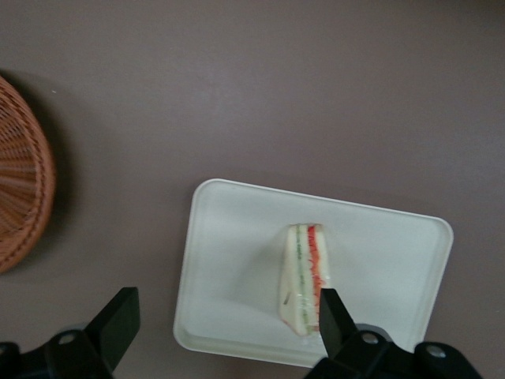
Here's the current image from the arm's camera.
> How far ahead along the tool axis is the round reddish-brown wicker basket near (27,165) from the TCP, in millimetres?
253 mm
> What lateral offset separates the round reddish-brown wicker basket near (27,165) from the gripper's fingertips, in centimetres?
28.8 cm left
